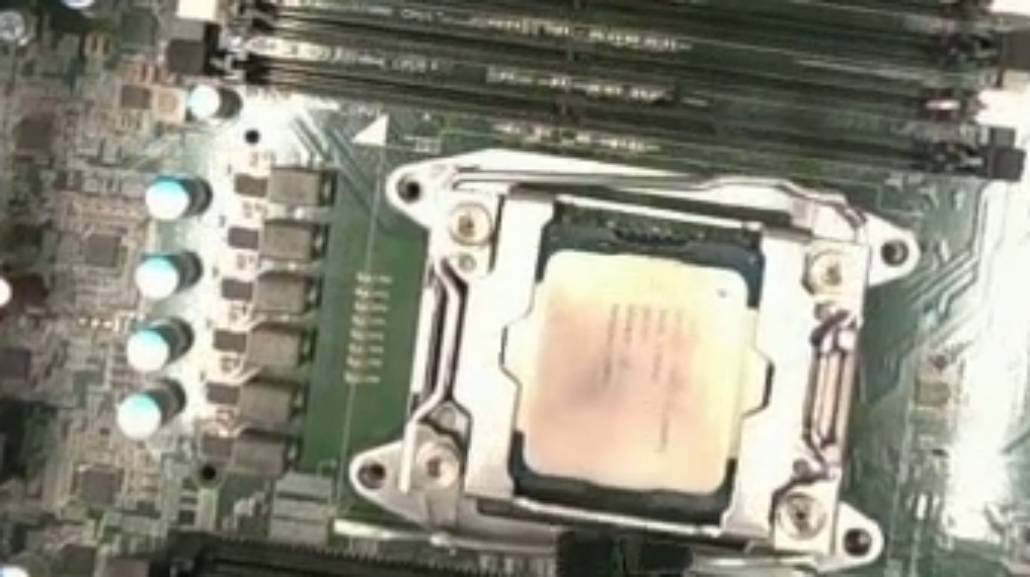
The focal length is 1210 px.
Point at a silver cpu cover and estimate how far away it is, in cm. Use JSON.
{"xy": [633, 338], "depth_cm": 22.5}
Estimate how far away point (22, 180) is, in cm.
23.6
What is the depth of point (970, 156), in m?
0.222
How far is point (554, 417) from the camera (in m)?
0.226
